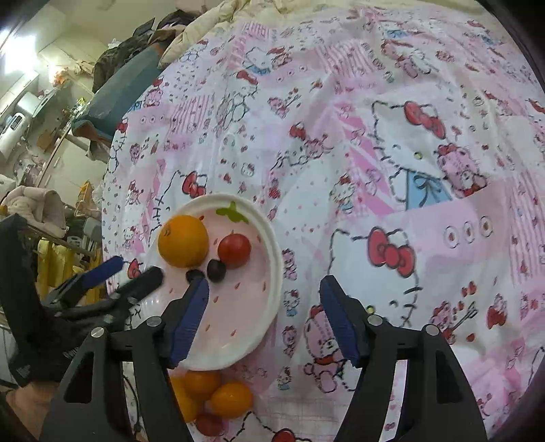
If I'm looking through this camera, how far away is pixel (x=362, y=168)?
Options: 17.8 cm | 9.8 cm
17.8 cm
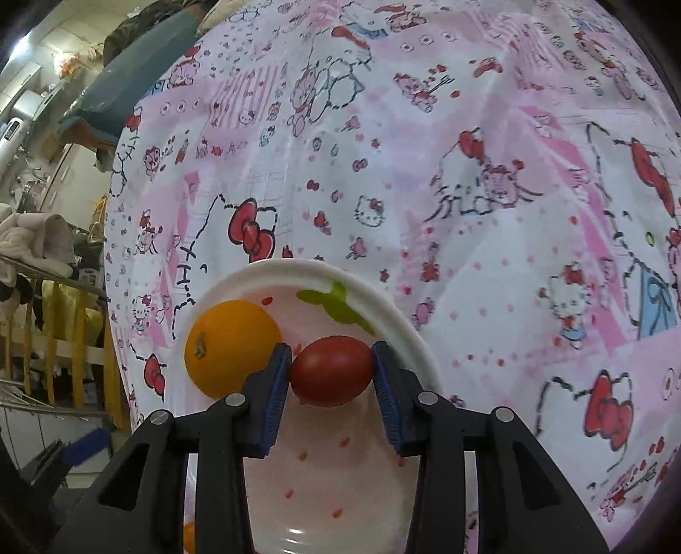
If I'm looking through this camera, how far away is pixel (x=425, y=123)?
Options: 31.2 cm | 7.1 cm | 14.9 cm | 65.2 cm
14.9 cm
